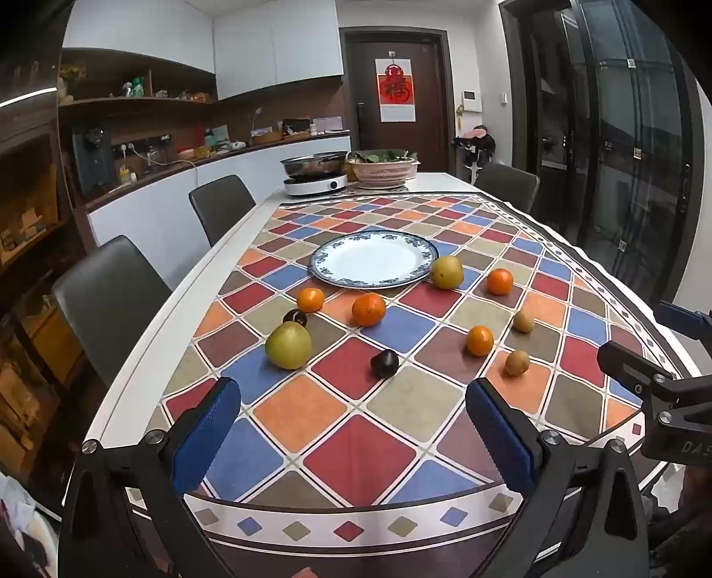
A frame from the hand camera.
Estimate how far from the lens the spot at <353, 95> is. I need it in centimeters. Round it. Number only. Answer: 195
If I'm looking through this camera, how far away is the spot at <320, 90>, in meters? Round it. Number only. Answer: 1.79
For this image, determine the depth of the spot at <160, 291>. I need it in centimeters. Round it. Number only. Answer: 75
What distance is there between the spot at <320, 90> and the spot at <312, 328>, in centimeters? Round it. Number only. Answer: 235
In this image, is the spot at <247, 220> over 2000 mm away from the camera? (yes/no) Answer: no
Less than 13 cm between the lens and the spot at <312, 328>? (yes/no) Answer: no
